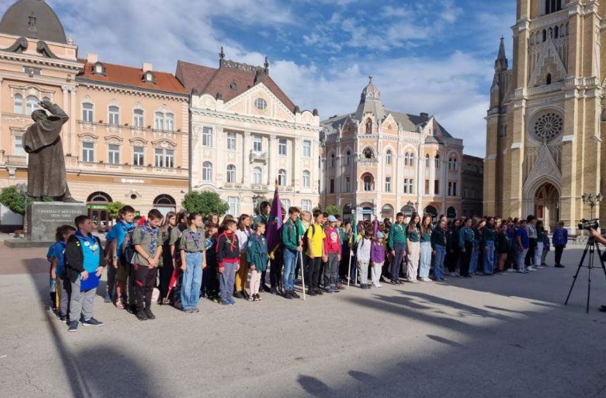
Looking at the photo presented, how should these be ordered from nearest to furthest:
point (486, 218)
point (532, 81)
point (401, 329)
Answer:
point (401, 329)
point (486, 218)
point (532, 81)

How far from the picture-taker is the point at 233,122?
4442 cm

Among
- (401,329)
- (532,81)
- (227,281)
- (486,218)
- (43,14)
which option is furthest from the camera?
(532,81)

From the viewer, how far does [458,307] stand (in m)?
8.67

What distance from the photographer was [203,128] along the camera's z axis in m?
43.2

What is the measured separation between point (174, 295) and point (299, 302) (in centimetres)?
257

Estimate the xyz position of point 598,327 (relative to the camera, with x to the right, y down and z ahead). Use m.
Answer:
(5.00, 2.18, 7.22)

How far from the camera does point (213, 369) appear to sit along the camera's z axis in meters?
5.01

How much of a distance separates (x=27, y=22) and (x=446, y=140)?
2014 inches

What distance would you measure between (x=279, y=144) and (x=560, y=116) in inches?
1217

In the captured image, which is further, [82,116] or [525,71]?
[525,71]

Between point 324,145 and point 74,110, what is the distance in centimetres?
3379

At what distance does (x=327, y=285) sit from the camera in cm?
1064

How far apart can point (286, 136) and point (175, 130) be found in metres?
12.3

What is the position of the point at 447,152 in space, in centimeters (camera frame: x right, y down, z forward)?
(2073, -674, 6104)

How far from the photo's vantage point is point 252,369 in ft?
16.5

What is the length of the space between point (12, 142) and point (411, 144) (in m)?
45.4

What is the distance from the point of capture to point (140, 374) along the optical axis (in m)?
4.86

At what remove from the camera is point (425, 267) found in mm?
12437

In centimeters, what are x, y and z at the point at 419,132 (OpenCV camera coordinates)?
(1621, -922, 5917)

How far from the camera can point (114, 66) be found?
42.0m

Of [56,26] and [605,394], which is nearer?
[605,394]
